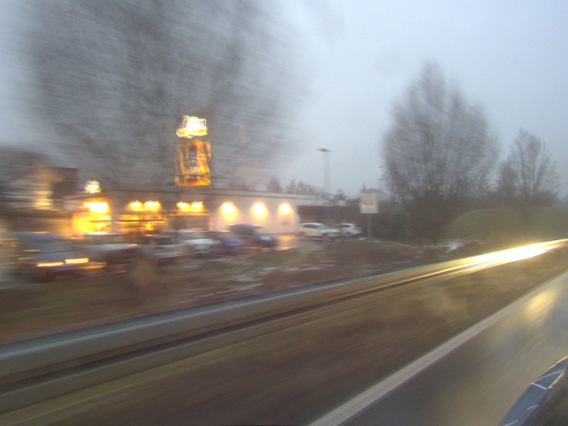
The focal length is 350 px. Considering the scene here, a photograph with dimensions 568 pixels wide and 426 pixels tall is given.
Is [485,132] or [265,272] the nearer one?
[485,132]

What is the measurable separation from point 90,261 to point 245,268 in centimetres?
1421

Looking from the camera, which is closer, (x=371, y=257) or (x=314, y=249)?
(x=371, y=257)

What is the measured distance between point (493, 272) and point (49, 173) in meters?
10.1

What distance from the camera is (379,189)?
1462 inches

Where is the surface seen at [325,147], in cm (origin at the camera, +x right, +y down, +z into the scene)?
(348, -538, 3036)

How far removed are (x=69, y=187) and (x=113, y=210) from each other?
715 millimetres

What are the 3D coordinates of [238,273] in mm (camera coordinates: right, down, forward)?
(-2306, 2969, 17841)

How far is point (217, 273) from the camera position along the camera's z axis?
16.8 m

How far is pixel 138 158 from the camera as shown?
5.12 meters

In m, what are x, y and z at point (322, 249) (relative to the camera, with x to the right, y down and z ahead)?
(3.03, 2.77, 28.22)

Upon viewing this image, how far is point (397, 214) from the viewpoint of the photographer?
40078 mm

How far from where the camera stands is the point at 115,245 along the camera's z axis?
569 centimetres

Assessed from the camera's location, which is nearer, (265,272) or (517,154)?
(265,272)

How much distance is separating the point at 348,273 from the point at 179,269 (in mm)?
8355

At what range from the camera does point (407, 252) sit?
87.3 feet

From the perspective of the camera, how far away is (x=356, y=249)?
85.0ft

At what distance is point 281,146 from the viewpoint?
6454 millimetres

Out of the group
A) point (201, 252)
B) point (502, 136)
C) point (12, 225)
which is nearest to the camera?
point (12, 225)

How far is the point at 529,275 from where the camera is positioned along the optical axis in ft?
30.5

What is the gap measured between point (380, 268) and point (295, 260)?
574 cm

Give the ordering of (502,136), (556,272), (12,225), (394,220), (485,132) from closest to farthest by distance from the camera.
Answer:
(556,272)
(12,225)
(485,132)
(502,136)
(394,220)

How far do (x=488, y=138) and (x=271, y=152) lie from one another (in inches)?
372
